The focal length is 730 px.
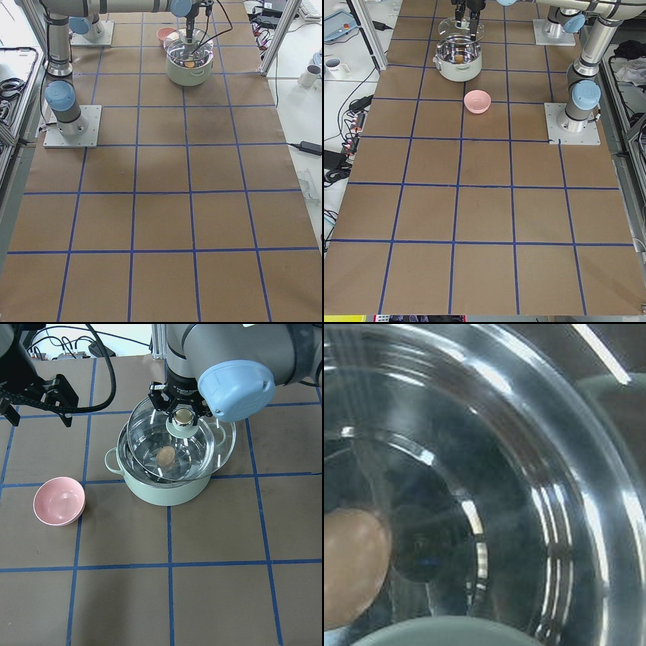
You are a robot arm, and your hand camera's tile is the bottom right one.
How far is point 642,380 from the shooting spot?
0.229 m

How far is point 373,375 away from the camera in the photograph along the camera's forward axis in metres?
0.242

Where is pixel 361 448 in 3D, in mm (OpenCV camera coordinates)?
(-47, -14, 276)

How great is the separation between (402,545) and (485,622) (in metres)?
0.141

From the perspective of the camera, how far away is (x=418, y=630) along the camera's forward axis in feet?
0.521

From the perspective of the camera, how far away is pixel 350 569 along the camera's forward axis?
12.07 inches

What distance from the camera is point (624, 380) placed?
0.761 ft

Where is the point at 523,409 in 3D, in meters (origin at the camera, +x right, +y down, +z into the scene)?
(0.013, -0.026, 0.249)

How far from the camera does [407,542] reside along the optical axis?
0.299m

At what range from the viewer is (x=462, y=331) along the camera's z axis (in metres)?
0.227

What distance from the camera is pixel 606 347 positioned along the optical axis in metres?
0.225

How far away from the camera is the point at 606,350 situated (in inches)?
8.88

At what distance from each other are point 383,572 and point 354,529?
0.032 metres

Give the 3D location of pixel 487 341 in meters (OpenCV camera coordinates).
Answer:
(0.001, -0.045, 0.230)
